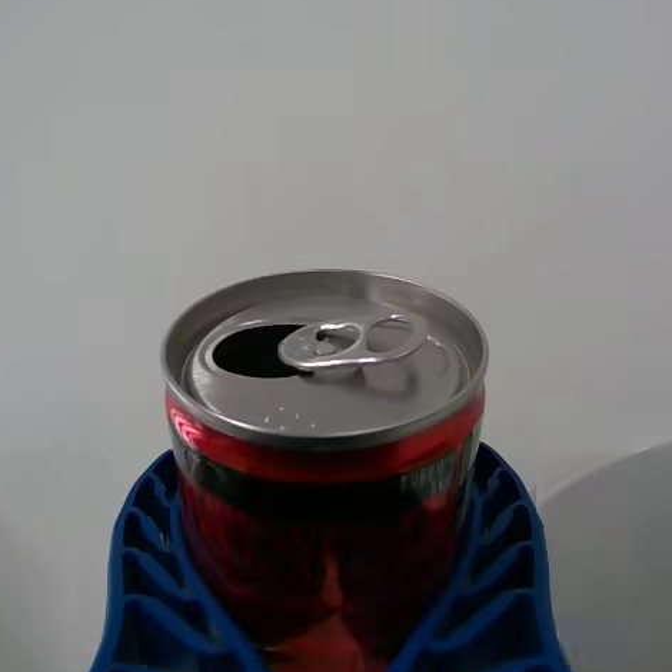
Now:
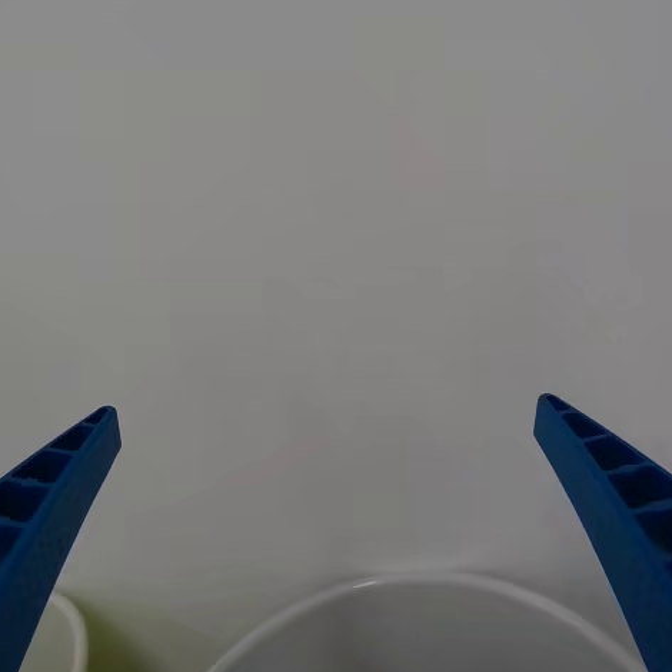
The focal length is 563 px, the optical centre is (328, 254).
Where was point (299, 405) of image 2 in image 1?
[543, 324]
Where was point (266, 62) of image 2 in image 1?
[475, 109]
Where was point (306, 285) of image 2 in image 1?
[531, 238]
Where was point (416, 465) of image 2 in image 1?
[641, 351]
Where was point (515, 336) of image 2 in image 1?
out of view
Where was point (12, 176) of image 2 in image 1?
[328, 217]
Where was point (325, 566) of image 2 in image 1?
[588, 453]
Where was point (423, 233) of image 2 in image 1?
[604, 185]
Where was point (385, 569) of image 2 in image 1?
[638, 446]
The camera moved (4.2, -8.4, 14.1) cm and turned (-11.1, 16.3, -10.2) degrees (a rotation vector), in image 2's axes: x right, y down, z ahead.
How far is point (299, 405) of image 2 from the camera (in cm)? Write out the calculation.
Same point in image 1: (543, 324)
Lens distortion: small
Without the rotation = (543, 324) rotated by (11.1, -16.3, 10.2) degrees = (367, 234)
Parallax in y = 234 - 405 = -171 px
Pixels from centre = 234 - 254 = -20 px
Depth = (focal length * move down - pixels from centre * move ahead) / parallax = (563 * (-8.4) - (-20) * 14.1) / (-171) = (-4729.2 - (-282)) / (-171) = -4447.2 / (-171) = 26.0 cm
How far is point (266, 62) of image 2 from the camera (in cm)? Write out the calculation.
Same point in image 1: (475, 109)
Lens distortion: small
Without the rotation = (475, 109) rotated by (11.1, -16.3, 10.2) degrees = (350, 9)
Parallax in x = 350 - 266 = 84 px
Pixels from centre = 350 - 328 = 22 px
Depth = (focal length * move right - pixels from centre * move ahead) / parallax = (563 * 4.2 - 22 * 14.1) / 84 = (2364.6 - 310.2) / 84 = 2054.4 / 84 = 24.5 cm
